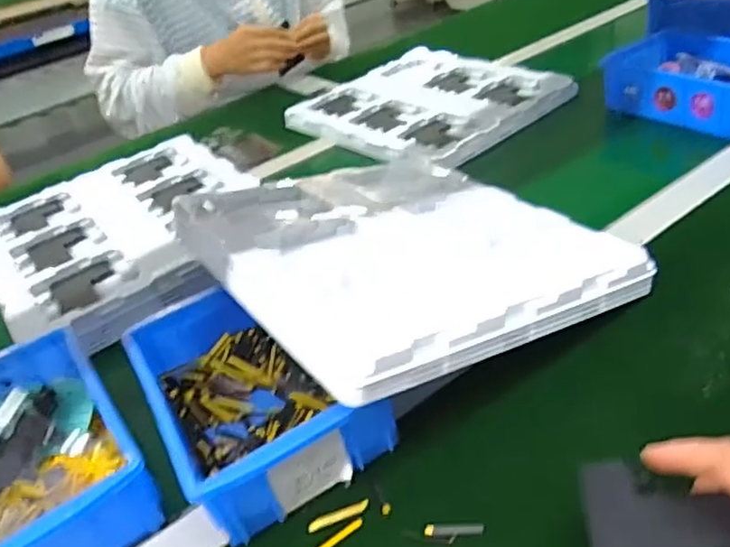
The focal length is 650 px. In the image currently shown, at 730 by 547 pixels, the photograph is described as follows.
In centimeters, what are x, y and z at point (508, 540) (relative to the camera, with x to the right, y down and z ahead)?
(8.2, 15.2, 36.4)

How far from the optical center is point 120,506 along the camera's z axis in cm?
41.4

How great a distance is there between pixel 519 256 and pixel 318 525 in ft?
0.849

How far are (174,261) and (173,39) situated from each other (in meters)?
0.718

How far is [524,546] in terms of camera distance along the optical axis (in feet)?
1.177

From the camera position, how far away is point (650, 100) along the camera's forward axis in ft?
2.497

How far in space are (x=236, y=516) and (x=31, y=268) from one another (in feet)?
1.449

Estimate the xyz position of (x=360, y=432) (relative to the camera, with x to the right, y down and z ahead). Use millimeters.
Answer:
(-3, 101, 415)

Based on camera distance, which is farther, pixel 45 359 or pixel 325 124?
pixel 325 124

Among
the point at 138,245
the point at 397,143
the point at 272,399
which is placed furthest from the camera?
the point at 397,143

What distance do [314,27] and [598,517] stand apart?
3.478 feet

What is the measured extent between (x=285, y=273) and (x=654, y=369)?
279 millimetres

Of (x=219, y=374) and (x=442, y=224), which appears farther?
(x=442, y=224)

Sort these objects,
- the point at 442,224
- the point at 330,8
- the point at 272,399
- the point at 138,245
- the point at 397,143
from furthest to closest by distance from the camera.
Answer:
the point at 330,8, the point at 397,143, the point at 138,245, the point at 442,224, the point at 272,399

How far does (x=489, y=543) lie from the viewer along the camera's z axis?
0.365 metres

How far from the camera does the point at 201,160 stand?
88.3 cm

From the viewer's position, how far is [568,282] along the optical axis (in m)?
0.469

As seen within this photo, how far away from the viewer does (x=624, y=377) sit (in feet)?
1.478

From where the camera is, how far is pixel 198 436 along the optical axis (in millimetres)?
483

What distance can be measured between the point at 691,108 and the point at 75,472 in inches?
28.21

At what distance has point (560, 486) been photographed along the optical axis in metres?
0.386

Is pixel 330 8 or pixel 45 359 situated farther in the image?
pixel 330 8

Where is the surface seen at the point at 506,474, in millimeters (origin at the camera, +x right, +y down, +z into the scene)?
(90, 127, 406)
